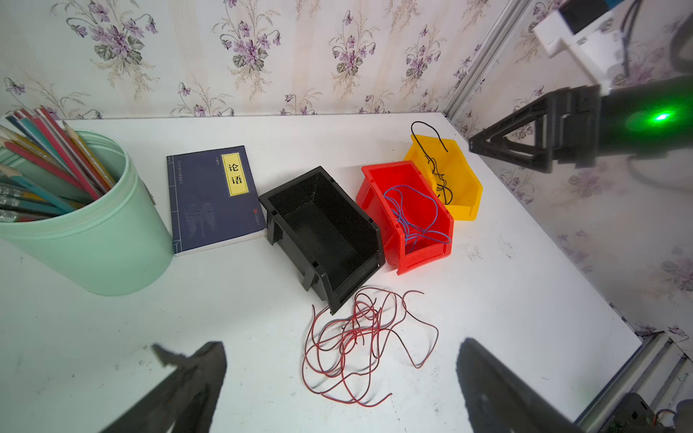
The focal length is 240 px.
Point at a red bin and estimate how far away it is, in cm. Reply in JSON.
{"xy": [386, 176], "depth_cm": 47.2}
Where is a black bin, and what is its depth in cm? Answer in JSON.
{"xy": [326, 233], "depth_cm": 42.6}
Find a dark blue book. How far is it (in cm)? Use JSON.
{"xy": [217, 217], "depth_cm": 38.3}
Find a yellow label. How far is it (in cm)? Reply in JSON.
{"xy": [232, 158], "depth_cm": 45.1}
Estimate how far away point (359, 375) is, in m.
0.32
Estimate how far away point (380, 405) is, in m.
0.31
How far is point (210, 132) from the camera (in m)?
0.49
